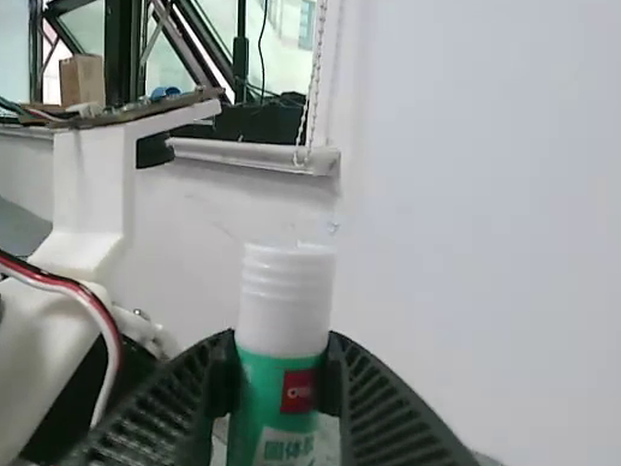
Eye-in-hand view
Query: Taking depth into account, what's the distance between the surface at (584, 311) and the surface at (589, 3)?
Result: 246 mm
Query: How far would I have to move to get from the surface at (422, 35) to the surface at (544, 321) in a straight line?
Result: 303 mm
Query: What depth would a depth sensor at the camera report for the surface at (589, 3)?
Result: 431 mm
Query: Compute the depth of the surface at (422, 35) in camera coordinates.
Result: 553 mm
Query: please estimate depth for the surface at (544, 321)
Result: 466 mm
